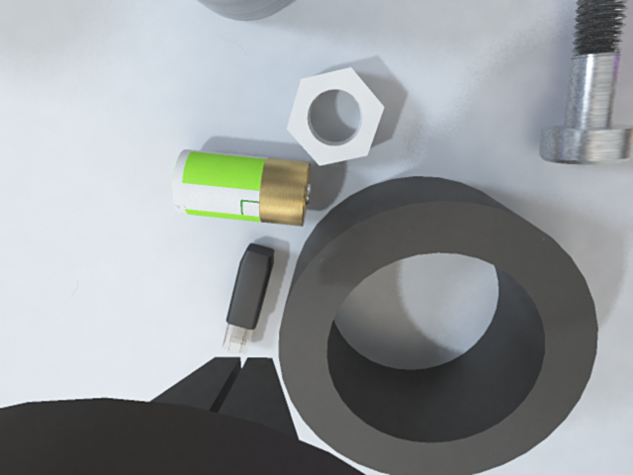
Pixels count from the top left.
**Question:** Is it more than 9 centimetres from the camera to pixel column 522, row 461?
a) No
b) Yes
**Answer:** b

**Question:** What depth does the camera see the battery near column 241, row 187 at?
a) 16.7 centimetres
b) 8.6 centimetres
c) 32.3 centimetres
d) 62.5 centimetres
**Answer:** a

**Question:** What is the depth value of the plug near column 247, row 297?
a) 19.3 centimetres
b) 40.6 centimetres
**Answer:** a

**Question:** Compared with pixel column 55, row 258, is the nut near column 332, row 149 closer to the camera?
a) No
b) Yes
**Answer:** b

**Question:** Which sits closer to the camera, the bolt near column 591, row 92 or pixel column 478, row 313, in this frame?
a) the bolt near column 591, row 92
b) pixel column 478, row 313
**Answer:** a

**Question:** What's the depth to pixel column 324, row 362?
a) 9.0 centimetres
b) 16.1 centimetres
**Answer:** b

